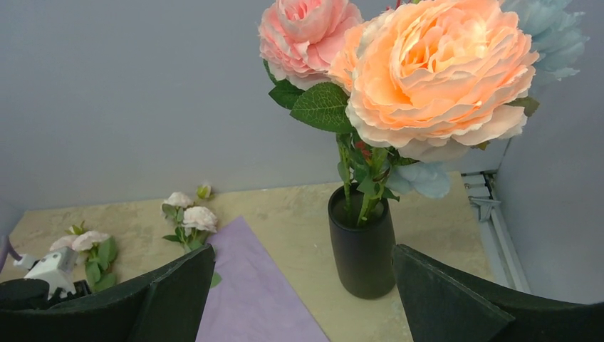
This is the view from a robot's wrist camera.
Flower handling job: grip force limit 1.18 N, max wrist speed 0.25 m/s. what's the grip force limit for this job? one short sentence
The grip force limit is 1.18 N.
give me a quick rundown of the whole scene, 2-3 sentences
A black vase holding large peach, pink and pale blue flowers stands on a light tan tabletop against grey walls. To its left are a flat purple sheet and some smaller pale flowers with green leaves. Two dark gripper fingers show at the bottom edge, and there's a metal rail on the right.
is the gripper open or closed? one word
Open
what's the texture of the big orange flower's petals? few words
Ruffled, layered petals
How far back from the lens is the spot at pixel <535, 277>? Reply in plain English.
Roughly 45.3 centimetres.
